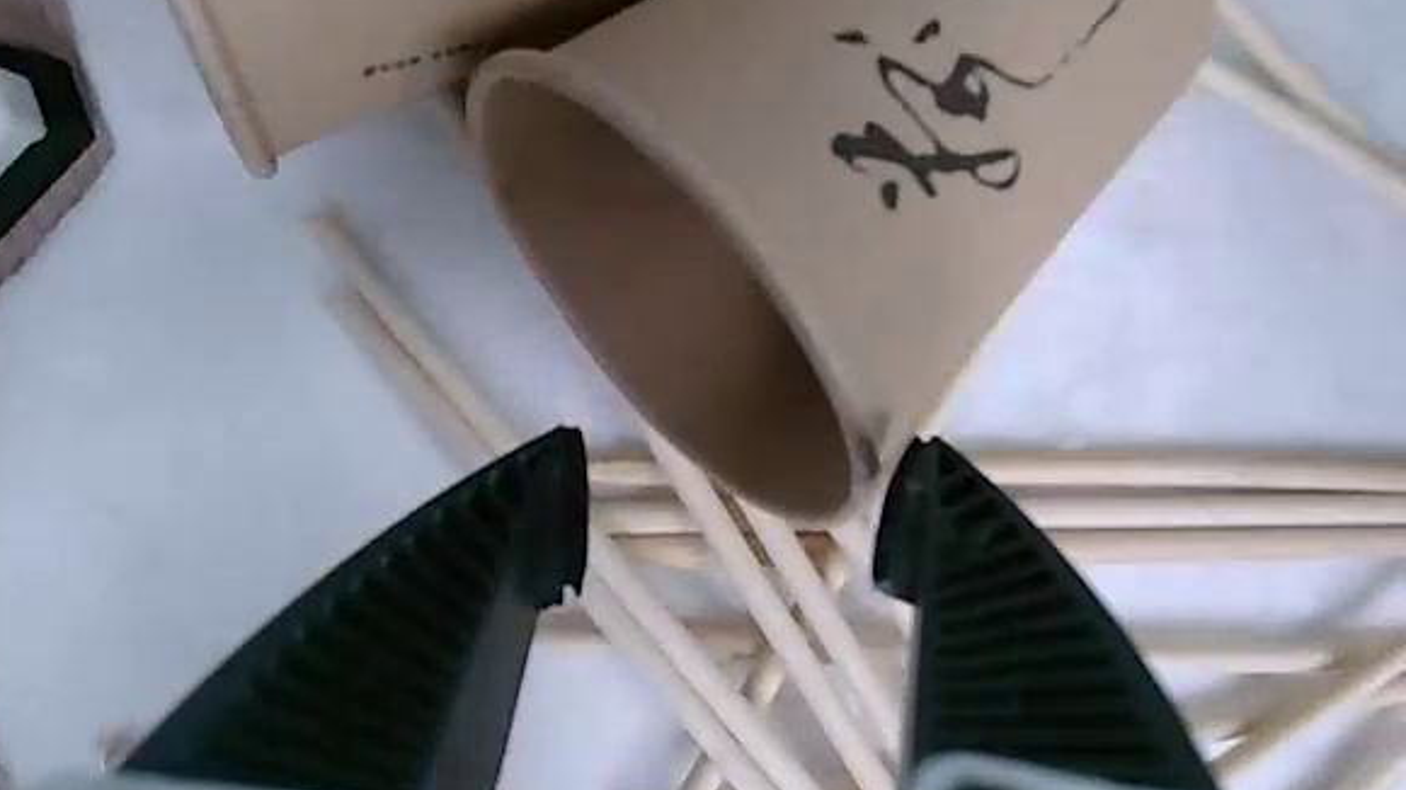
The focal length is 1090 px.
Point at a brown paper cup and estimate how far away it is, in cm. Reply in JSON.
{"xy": [784, 187], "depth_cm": 11.8}
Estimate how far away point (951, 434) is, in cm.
20.1
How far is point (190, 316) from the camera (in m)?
0.177
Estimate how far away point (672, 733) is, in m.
0.195
